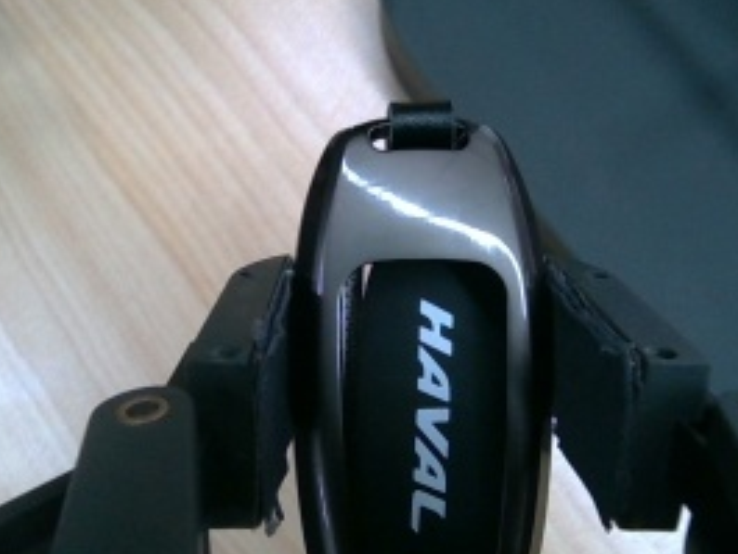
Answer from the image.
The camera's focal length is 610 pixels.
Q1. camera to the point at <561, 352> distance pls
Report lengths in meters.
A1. Around 0.085 m.

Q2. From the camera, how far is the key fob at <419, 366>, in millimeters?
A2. 84 mm.

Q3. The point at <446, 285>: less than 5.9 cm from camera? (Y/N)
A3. N

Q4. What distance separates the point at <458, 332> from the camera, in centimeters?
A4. Maybe 8.4 cm.

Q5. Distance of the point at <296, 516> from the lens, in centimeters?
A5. About 21.3 cm from the camera.

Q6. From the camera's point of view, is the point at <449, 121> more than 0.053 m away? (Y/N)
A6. Y

